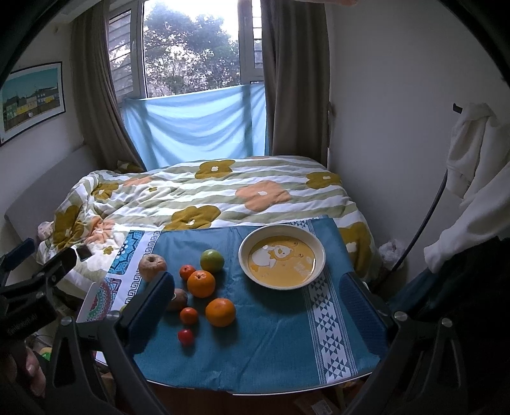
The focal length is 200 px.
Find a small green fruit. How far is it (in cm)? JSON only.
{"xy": [211, 260], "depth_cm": 41.7}
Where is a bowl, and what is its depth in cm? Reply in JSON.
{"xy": [268, 231], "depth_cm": 51.2}
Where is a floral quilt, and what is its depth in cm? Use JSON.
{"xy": [255, 191], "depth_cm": 106.4}
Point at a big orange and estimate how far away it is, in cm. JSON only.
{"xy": [200, 281], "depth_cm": 36.9}
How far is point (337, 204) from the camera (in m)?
0.897
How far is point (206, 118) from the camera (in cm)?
147.7
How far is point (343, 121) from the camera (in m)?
1.151
